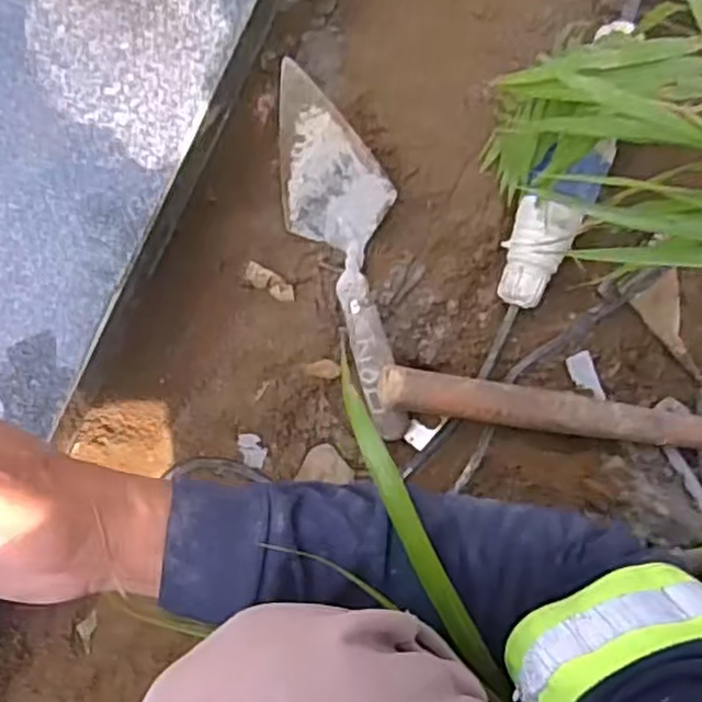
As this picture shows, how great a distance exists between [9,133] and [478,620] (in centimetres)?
41.8

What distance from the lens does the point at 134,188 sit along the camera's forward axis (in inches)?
20.42

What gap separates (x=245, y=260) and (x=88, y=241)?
13.8 cm

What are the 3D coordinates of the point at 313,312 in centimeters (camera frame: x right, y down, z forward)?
(-3.2, -2.4, 61.9)

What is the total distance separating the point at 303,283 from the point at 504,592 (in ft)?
1.177

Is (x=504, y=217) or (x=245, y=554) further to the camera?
(x=504, y=217)

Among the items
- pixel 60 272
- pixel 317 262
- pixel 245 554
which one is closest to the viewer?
pixel 245 554

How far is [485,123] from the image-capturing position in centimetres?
66.5

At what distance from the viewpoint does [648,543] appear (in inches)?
24.12

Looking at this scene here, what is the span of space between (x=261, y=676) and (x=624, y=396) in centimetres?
53.9

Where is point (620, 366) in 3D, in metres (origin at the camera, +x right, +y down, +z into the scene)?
(0.224, 0.022, 0.670)

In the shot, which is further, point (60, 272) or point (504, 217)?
point (504, 217)

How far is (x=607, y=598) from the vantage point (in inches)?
11.50

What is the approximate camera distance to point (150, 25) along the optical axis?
53.5cm

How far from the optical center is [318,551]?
0.303 meters

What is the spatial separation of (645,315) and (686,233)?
0.726ft

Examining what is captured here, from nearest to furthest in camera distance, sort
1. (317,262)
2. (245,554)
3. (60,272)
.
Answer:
(245,554), (60,272), (317,262)

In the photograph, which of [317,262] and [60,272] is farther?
[317,262]

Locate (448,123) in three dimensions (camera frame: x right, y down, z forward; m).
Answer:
(0.073, -0.168, 0.663)

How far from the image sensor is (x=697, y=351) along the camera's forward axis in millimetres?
685

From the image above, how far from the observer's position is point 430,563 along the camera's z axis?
0.982 feet

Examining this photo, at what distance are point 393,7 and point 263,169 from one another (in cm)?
16.1

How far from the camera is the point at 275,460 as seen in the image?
1.994 feet
